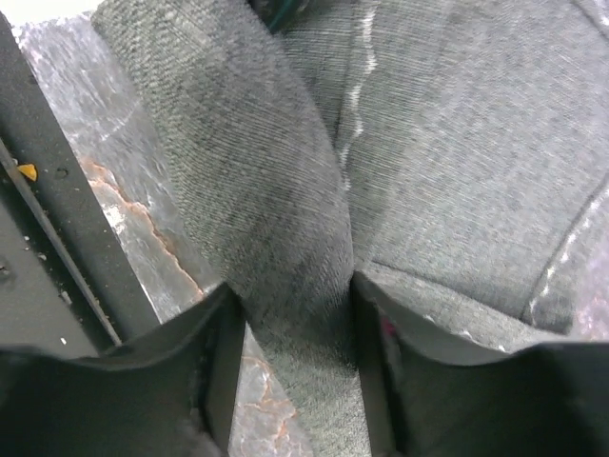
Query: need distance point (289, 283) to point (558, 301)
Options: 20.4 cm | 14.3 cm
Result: 20.4 cm
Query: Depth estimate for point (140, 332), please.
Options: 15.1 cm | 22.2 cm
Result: 15.1 cm
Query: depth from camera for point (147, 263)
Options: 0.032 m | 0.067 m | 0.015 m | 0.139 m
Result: 0.139 m
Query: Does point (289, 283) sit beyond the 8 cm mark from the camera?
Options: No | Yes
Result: Yes
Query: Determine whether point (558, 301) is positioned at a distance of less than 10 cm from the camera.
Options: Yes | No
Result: No
